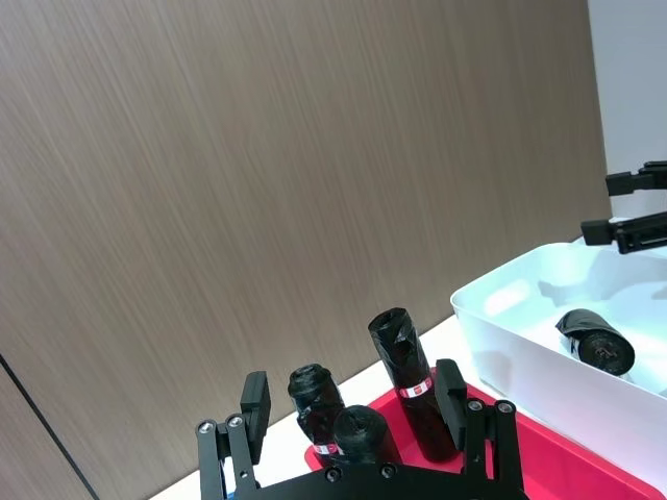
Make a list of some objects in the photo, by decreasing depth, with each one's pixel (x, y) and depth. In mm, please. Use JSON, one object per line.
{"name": "white plastic bin", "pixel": [508, 316], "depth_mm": 553}
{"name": "black plastic bag roll", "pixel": [591, 338], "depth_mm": 417}
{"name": "black plastic bag roll", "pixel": [393, 332], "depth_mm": 391}
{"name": "black plastic bag roll", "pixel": [317, 400], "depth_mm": 354}
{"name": "red plastic tray", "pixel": [554, 467], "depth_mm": 340}
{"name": "black plastic bag roll", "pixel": [362, 434], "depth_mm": 270}

